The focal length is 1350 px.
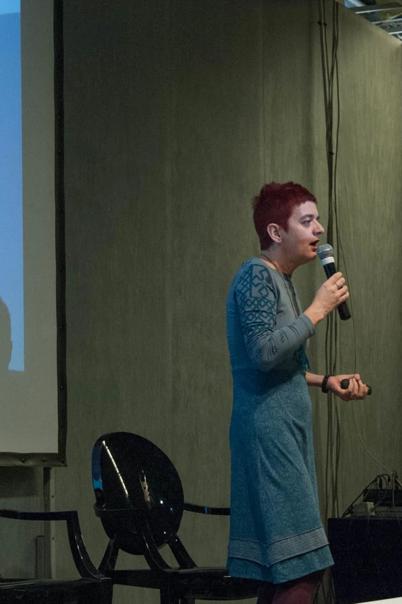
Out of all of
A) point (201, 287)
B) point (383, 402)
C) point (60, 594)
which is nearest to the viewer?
point (60, 594)

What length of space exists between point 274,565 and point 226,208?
2.95 meters

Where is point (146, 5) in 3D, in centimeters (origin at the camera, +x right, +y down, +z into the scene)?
(-23, -125, 568)

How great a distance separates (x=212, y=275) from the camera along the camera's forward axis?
6.12 m

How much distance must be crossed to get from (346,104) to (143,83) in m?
2.13

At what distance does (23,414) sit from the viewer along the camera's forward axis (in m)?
4.68

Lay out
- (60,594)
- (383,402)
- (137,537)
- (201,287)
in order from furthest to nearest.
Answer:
(383,402), (201,287), (137,537), (60,594)

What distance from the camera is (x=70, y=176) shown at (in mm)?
5109

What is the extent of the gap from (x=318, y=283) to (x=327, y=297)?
3.68m

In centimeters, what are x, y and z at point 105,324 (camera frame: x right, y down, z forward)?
(-37, 9, 529)

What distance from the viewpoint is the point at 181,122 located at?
5.92m

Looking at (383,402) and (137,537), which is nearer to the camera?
(137,537)

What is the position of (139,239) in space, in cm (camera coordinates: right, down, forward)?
(-25, -26, 555)

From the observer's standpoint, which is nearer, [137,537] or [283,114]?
[137,537]

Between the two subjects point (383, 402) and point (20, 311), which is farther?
point (383, 402)

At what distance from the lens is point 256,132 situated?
6.56m

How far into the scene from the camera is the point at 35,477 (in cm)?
488

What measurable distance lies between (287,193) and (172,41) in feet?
7.67

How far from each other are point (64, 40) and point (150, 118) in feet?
2.28

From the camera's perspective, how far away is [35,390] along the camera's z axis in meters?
4.75

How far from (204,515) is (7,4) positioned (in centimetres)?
241

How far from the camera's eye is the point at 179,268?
586cm

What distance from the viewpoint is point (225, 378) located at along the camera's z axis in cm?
614
